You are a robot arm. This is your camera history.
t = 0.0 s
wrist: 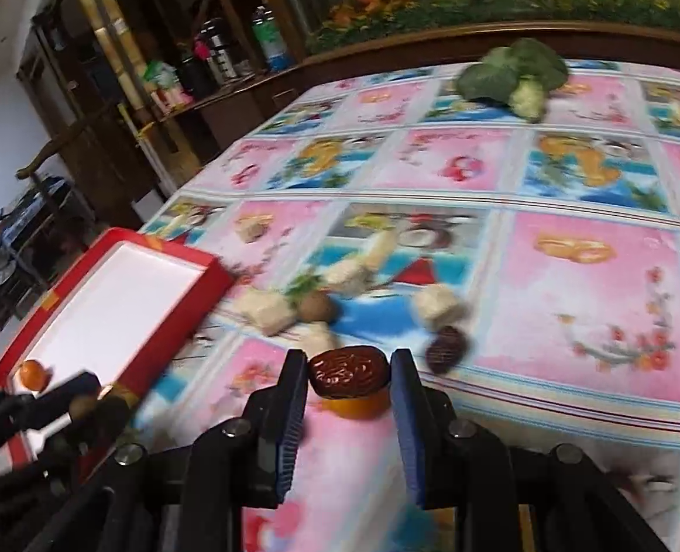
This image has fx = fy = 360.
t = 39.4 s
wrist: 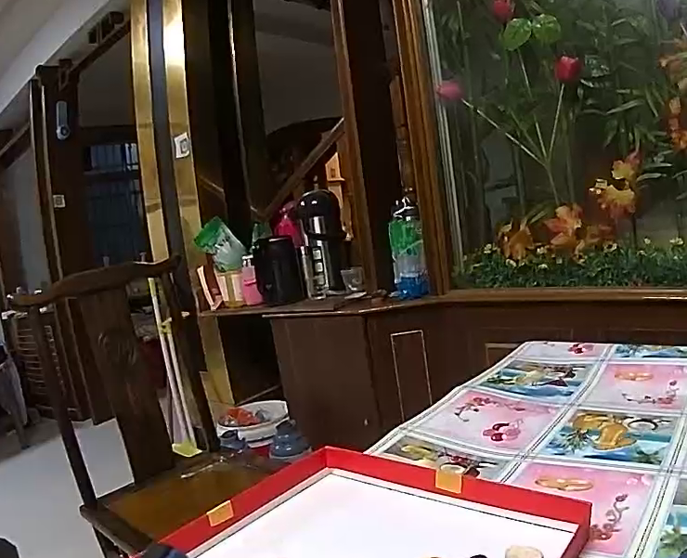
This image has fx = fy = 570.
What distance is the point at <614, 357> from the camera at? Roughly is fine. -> About 75 cm from the camera.
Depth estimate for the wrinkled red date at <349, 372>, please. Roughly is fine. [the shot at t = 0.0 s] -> Looks like 12 cm.
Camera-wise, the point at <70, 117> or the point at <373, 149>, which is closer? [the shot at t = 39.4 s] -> It looks like the point at <373, 149> is nearer.
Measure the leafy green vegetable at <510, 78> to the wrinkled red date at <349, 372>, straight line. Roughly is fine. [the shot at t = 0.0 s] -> Around 36 cm, point to point.
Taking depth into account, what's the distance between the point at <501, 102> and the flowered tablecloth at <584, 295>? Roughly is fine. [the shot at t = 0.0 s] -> Close to 28 cm.
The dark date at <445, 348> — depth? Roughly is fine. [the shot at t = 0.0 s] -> I'd estimate 17 cm.
